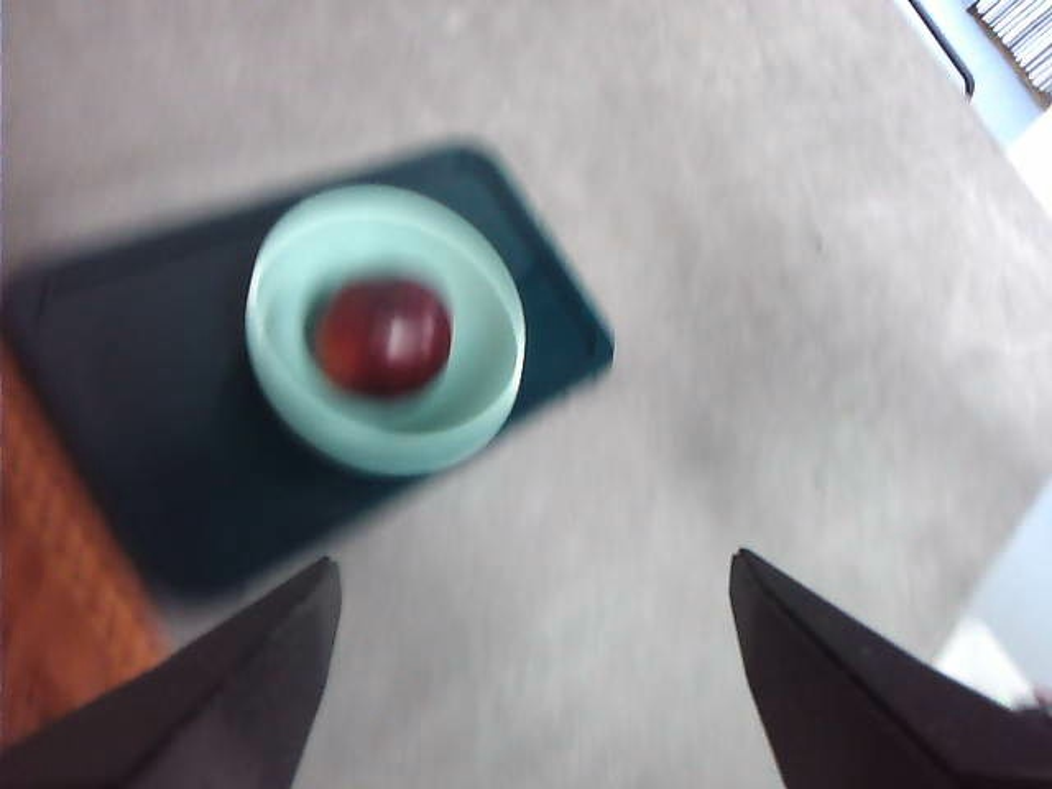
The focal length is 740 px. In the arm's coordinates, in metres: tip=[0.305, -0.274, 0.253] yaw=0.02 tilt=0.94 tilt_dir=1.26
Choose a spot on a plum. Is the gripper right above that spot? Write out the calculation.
Plum: at (383, 336)
Spot straight below the gripper: (321, 719)
Error right in the picture ~ -0.003 m
Error up in the picture ~ 0.148 m
Picture right, in the arm's axes = (cos(yaw), sin(yaw)) = (cos(0.02), sin(0.02)) = (1.000, 0.020)
Picture up, in the arm's axes = (-sin(yaw), cos(yaw)) = (-0.020, 1.000)
Move = error right * picture right + error up * picture up = -0.003 * (1.000, 0.020) + 0.148 * (-0.020, 1.000) = (-0.006, 0.148) m
Target = tip + move = (0.305, -0.274) + (-0.006, 0.148) = (0.299, -0.126) m
Distance to move = sqrt((-0.006)**2 + 0.148**2) = 0.148 m
Lined up (within 0.02 m)? 0.148 >= 0.02, so no
